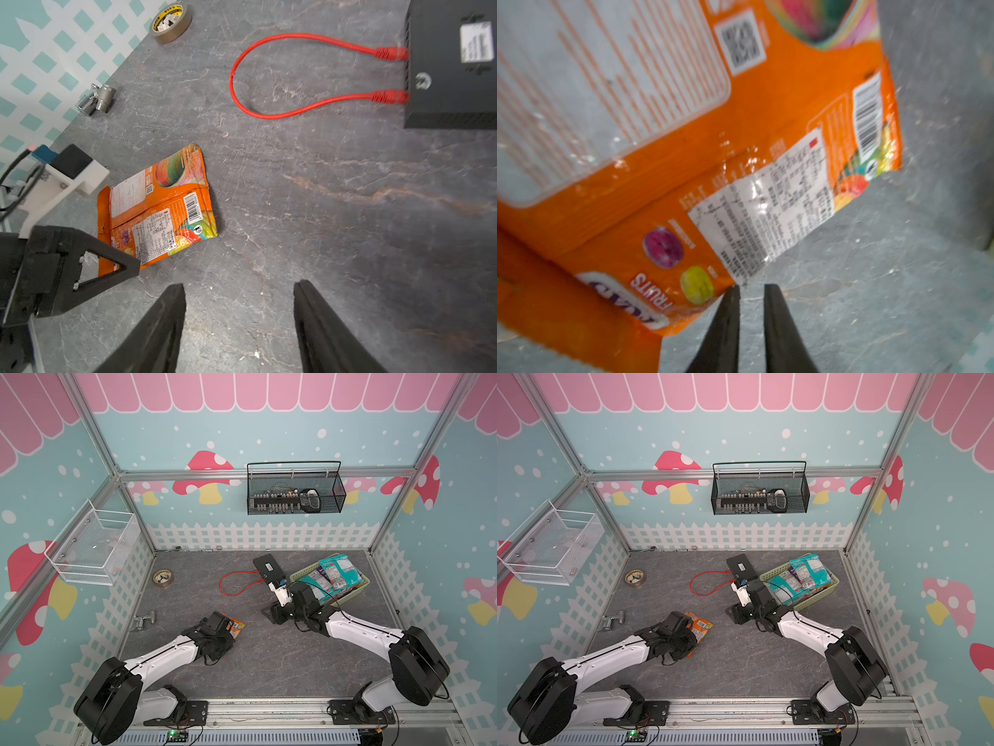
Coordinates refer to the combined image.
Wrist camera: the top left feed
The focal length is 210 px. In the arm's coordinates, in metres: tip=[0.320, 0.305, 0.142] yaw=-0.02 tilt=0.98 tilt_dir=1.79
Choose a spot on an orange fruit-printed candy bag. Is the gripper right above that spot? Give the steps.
Orange fruit-printed candy bag: at (164, 207)
Spot straight below the gripper: (283, 297)
Gap right in the image ≈ -0.145 m
Gap up in the image ≈ 0.098 m
Image right, in the arm's axes = (cos(yaw), sin(yaw)) = (cos(-0.02), sin(-0.02)) = (1.000, -0.020)
Image up, in the arm's axes = (-sin(yaw), cos(yaw)) = (0.020, 1.000)
Move = gap right × image right + gap up × image up = -0.145 × (1.000, -0.020) + 0.098 × (0.020, 1.000) = (-0.143, 0.101) m
Target = tip + move = (0.320, 0.305) + (-0.143, 0.101) = (0.177, 0.406) m
Distance to move = √((-0.143)² + 0.101²) = 0.175 m
Lined up (within 0.02 m)? 0.175 ≥ 0.02, so no
